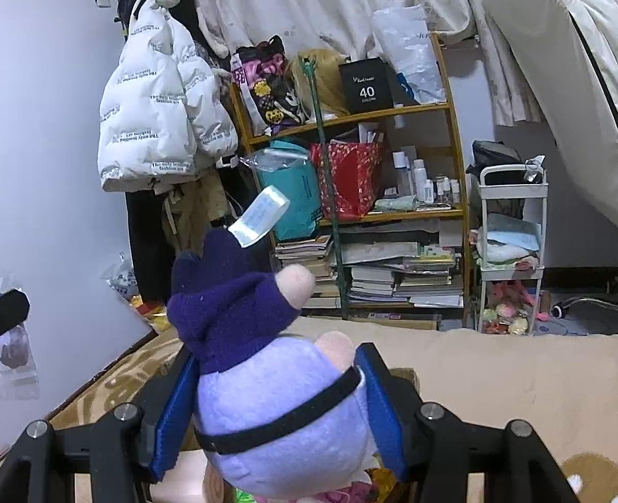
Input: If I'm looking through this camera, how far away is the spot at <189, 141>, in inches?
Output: 33.3 inches
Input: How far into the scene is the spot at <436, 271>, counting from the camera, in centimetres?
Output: 102.6 centimetres
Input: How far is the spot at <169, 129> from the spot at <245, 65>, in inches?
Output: 12.9 inches
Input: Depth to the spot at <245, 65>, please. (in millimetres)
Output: 883 millimetres
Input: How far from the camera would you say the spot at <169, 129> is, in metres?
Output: 0.791 metres
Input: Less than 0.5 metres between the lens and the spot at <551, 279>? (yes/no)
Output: no
